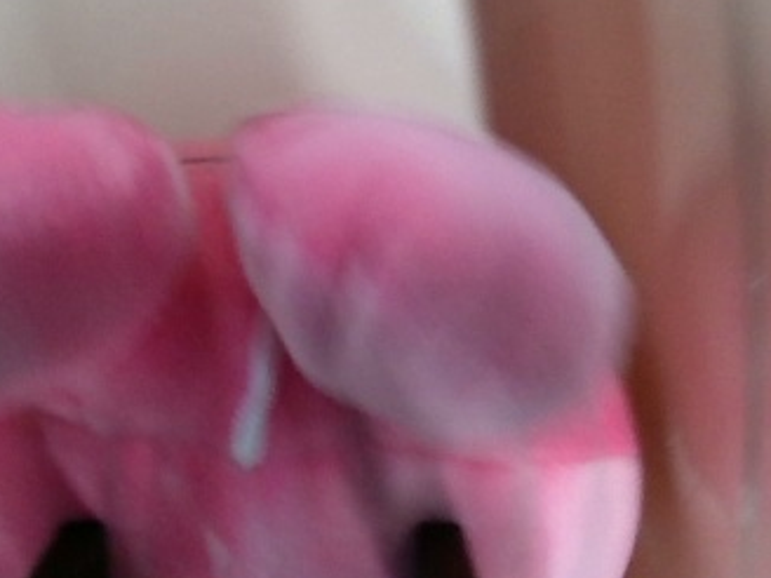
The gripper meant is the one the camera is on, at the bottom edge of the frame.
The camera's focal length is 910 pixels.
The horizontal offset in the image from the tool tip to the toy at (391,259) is 2.0 cm right.
